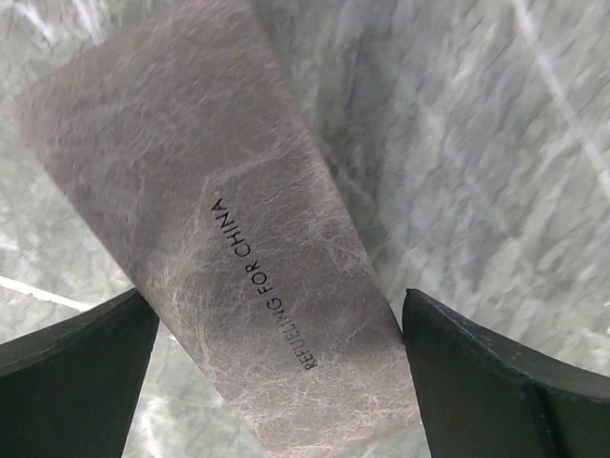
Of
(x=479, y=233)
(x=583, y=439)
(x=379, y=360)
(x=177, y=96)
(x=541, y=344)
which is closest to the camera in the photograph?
(x=583, y=439)

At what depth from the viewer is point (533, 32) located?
140mm

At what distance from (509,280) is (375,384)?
0.257 feet

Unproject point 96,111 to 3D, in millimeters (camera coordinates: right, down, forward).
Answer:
(-52, -29, 105)

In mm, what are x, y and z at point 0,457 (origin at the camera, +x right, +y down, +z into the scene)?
(-51, 38, 68)

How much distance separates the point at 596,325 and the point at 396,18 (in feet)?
0.536

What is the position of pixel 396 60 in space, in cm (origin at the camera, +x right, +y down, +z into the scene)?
(2.9, -5.4, 13.9)

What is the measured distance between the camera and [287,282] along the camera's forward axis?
126 mm

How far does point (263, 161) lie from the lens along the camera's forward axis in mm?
114

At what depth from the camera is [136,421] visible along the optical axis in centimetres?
18.8

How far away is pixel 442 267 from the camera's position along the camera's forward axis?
17.2 centimetres

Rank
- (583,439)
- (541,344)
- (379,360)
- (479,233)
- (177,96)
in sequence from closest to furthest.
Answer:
(583,439) < (177,96) < (379,360) < (479,233) < (541,344)

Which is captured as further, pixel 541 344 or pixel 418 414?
pixel 541 344

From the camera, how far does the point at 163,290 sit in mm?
123

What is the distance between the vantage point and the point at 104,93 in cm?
10.4

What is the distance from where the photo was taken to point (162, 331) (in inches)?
6.70

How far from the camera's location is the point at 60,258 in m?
0.153

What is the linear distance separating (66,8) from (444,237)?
14.7cm

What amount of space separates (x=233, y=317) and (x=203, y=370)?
0.022 metres

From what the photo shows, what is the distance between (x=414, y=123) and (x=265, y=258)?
7.1 cm

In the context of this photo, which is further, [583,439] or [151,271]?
[151,271]

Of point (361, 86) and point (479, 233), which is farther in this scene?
point (479, 233)

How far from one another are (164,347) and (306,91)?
116 mm
